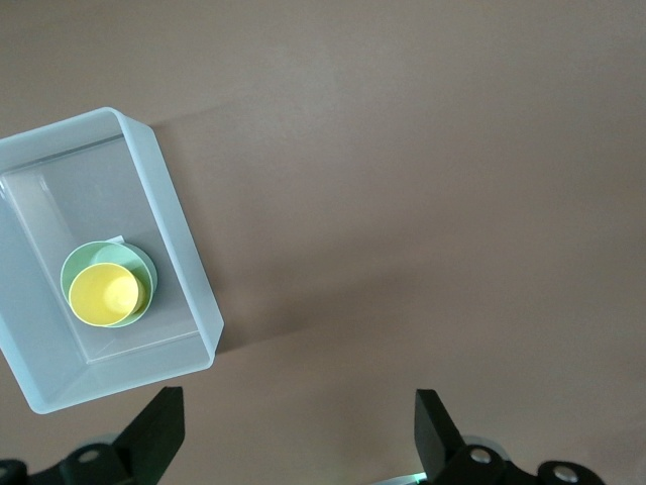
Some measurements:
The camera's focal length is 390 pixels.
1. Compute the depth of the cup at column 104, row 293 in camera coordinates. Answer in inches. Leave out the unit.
19.0
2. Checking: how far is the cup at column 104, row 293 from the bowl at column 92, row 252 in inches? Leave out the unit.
3.9
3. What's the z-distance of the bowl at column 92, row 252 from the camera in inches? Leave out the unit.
21.6
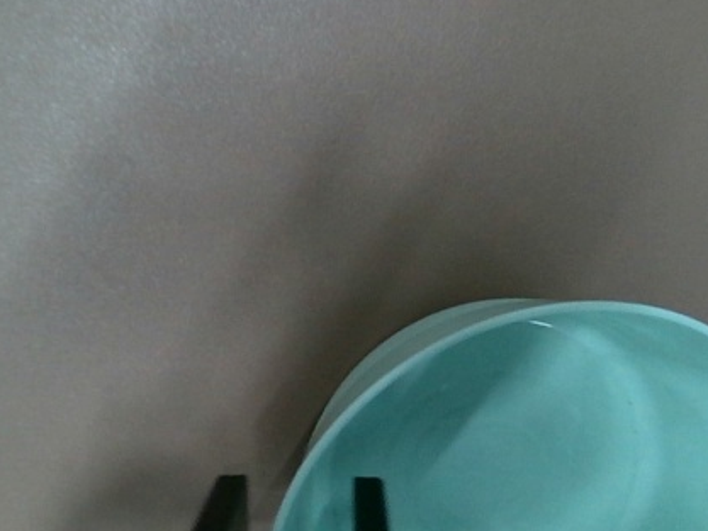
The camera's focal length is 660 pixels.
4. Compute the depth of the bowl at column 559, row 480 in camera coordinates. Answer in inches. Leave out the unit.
7.2
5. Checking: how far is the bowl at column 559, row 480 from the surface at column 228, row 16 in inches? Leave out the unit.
5.8
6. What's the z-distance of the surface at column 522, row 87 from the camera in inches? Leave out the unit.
6.1
